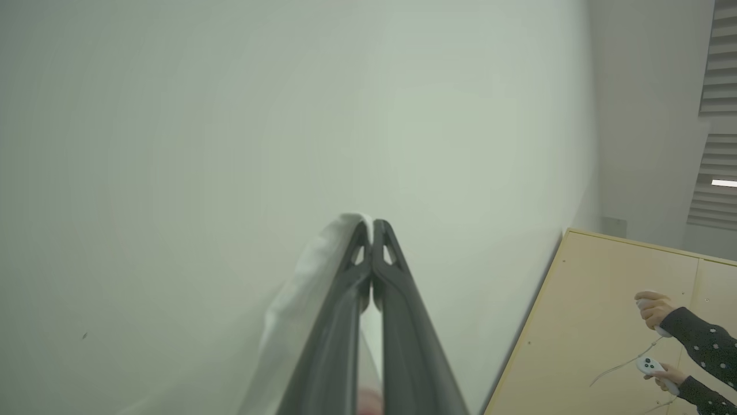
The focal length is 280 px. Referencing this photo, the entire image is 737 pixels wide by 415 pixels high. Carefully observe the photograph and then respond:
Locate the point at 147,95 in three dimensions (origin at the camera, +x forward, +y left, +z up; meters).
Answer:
(0.207, 0.167, 0.079)

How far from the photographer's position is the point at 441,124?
436 millimetres

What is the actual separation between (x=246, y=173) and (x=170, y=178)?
0.194ft

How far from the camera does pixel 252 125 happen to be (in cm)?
25.7

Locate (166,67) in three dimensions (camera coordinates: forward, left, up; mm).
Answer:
(213, 157, 103)

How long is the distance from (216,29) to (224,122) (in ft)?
0.258

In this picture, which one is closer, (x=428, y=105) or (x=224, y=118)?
(x=224, y=118)

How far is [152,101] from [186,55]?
0.046 metres

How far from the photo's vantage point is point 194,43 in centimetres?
22.4

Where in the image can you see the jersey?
[299, 300]

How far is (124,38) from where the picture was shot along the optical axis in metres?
0.196

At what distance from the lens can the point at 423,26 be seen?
0.388 meters

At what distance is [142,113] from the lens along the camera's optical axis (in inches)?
8.11

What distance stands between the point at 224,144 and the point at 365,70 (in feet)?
0.611

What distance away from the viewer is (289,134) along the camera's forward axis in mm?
281

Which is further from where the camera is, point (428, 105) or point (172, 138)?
point (428, 105)

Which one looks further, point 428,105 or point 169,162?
point 428,105

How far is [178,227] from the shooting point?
0.226m
